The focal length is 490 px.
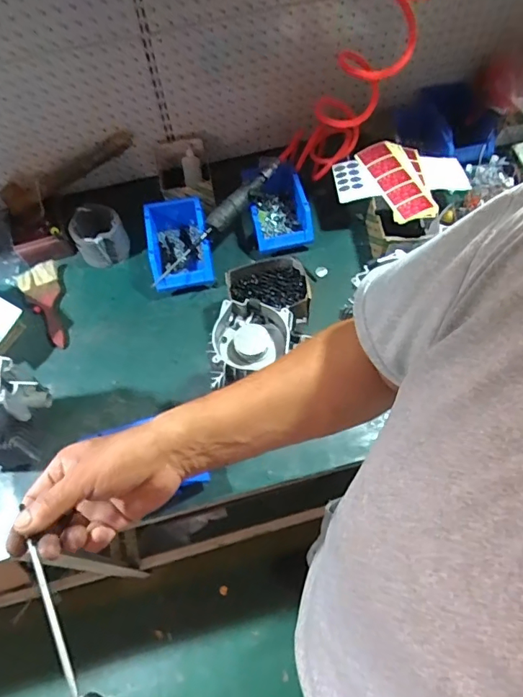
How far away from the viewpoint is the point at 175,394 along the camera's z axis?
89.5 centimetres

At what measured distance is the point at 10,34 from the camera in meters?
0.838

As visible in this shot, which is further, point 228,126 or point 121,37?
point 228,126

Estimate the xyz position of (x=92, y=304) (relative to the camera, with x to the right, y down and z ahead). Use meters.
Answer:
(-0.349, -0.090, 1.004)

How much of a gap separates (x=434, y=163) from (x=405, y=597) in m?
0.966

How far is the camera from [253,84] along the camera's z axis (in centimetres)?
105.3

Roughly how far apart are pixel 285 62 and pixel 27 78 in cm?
51.3

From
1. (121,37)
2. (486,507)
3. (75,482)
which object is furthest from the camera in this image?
(121,37)

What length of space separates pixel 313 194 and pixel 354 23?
0.351m

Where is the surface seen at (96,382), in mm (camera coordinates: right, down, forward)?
(-310, 64, 915)

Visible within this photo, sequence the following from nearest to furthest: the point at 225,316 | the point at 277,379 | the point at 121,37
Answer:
the point at 277,379 → the point at 225,316 → the point at 121,37

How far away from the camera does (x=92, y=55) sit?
899 mm

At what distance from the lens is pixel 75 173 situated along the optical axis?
1096 mm

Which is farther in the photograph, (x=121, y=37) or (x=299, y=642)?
(x=121, y=37)

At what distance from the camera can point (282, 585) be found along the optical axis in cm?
136.9

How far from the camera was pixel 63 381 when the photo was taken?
35.91 inches

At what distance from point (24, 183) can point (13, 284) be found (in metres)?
0.239

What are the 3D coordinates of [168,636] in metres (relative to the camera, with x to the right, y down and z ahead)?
(-0.258, 0.805, 1.355)

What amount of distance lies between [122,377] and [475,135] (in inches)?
37.15

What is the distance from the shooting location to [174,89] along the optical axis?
100.4 cm

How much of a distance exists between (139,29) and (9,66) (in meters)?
0.244

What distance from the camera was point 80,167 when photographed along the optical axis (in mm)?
1089

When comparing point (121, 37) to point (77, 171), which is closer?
point (121, 37)
